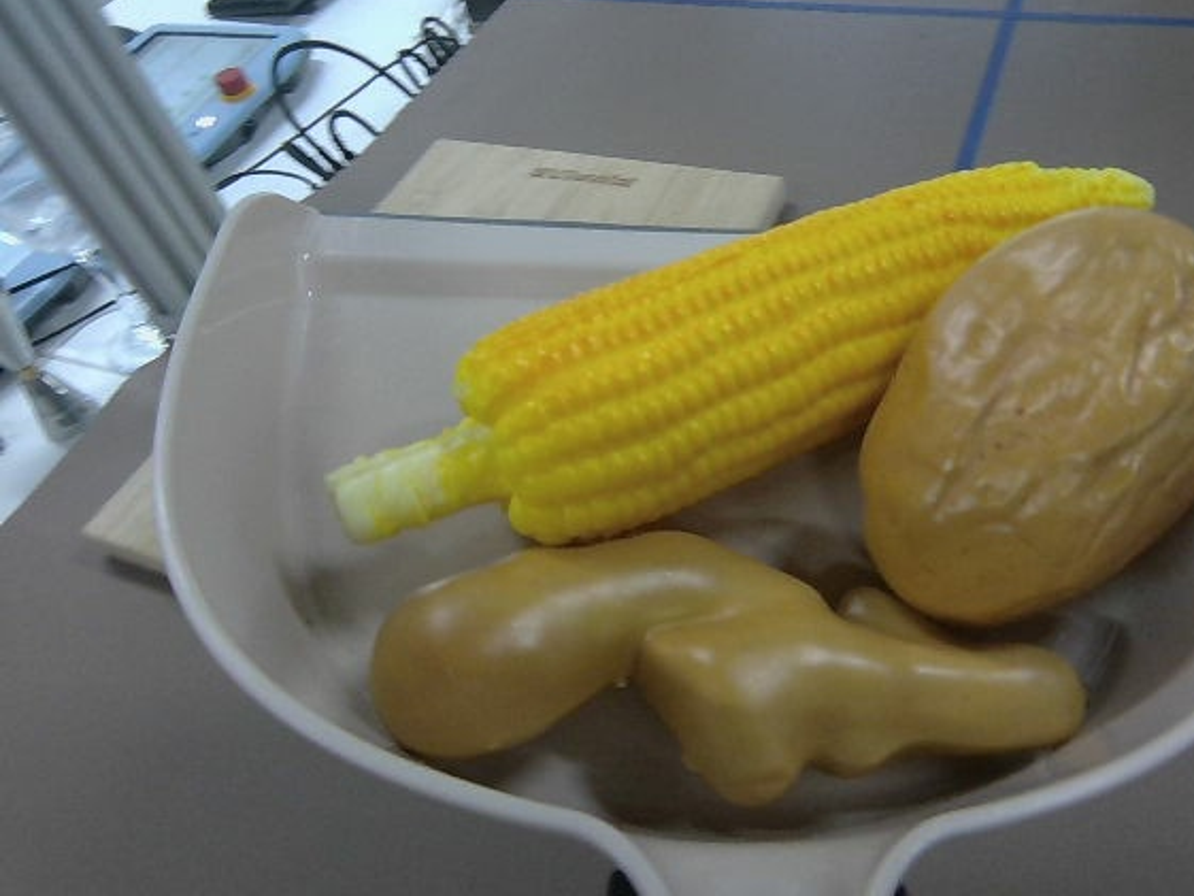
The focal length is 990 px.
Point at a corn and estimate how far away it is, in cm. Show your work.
Pixel: (645, 394)
Opposite edges: (705, 251), (787, 457)
Size in pixels = sqrt((787 - 705)**2 + (457 - 251)**2) = 222 px
Actual size ~ 5.0 cm
Depth = focal length * actual size / size in pixels = 990 * 5.0 / 222 = 22.3 cm
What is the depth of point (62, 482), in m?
0.50
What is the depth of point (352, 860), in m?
0.35
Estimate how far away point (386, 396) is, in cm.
25.4
